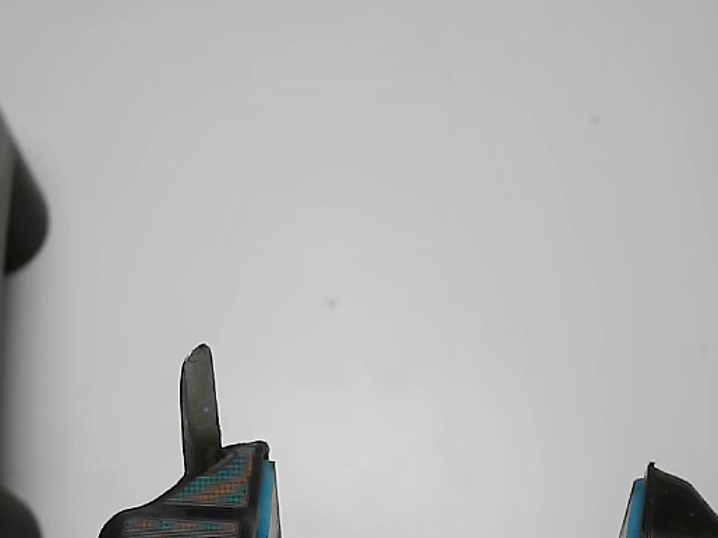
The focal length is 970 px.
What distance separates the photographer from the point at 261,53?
0.356 m

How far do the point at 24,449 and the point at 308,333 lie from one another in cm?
10.0

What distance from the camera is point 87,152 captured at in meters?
0.337

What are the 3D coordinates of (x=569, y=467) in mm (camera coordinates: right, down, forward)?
(65, 61, 284)

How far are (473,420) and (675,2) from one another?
0.668ft

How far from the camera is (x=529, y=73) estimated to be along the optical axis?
35.2 cm

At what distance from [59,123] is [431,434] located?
17.9cm

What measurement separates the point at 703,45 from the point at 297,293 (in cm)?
19.6

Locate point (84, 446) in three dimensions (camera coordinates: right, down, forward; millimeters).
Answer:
(-86, 56, 288)

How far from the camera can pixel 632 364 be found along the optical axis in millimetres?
299

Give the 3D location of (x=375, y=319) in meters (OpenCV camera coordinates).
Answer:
(0.005, 0.016, 0.307)

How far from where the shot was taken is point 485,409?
0.962 feet

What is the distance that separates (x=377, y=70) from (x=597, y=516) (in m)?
0.179

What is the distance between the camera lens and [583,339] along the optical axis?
0.303m

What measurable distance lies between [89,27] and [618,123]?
8.29 inches

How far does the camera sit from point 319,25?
362 mm

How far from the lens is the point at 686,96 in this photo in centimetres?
34.8

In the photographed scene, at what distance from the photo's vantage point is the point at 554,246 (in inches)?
12.54
